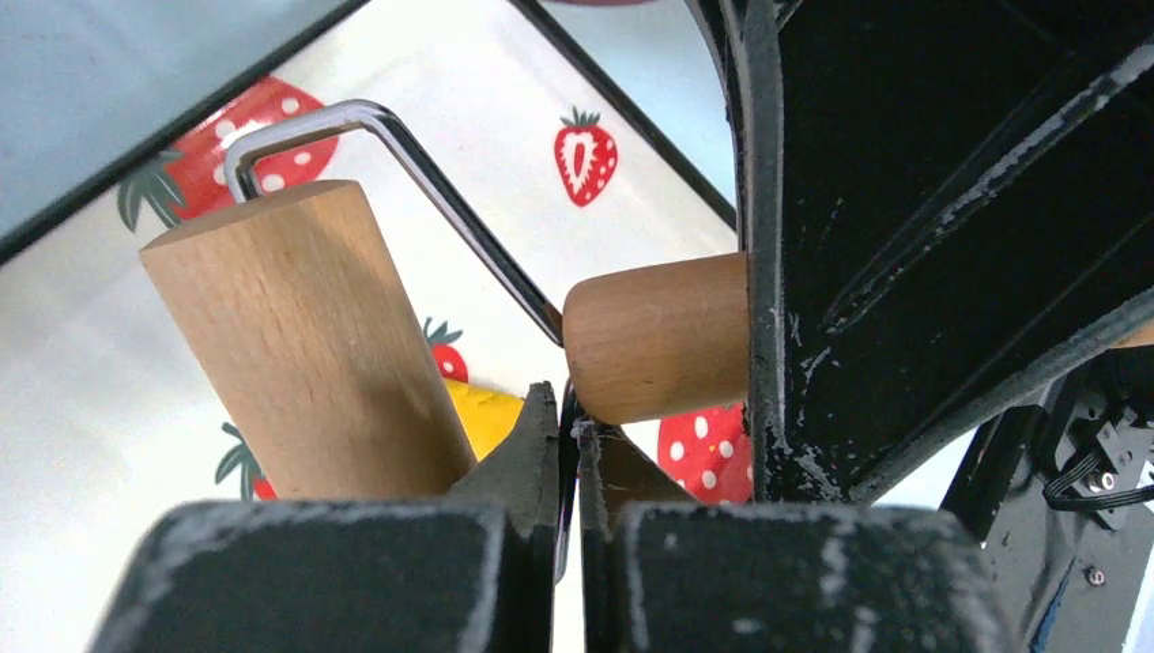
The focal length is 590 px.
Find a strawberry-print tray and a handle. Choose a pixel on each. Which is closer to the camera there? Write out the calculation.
Strawberry-print tray: at (121, 436), depth ≈ 19.0 cm
Handle: at (655, 327), depth ≈ 9.9 cm
Comparison: 9.9 < 19.0
Closer: handle
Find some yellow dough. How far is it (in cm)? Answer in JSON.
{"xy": [486, 408], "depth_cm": 22.4}
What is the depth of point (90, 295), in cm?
19.3
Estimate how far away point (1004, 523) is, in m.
0.327
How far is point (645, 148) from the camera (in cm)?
28.0
